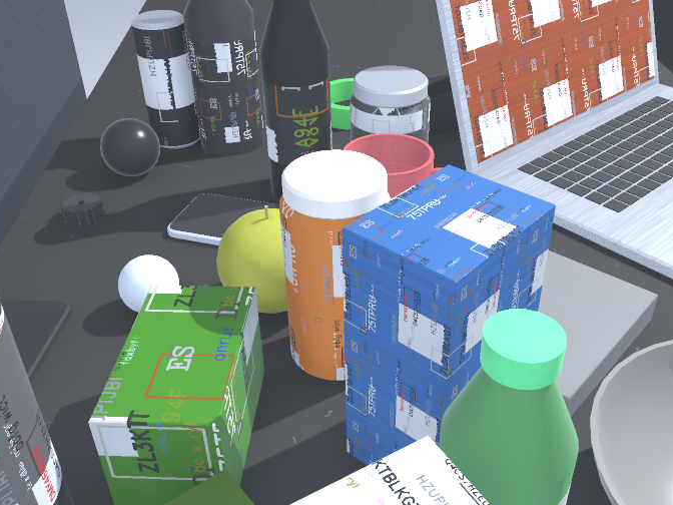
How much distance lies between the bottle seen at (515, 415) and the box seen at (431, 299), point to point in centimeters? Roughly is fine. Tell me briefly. They're about 8 cm apart.
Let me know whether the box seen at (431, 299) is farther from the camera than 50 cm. Nope
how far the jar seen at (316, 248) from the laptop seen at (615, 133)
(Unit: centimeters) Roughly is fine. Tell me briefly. Roughly 47 cm.
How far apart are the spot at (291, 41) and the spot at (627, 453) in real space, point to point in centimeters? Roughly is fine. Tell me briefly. Looks like 40 cm.
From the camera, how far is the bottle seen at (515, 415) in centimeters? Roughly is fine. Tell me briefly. It's about 27 cm away.
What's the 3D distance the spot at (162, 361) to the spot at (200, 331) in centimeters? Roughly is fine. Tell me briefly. roughly 3 cm
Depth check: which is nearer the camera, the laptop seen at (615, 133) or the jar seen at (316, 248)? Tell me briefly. I'd say the jar.
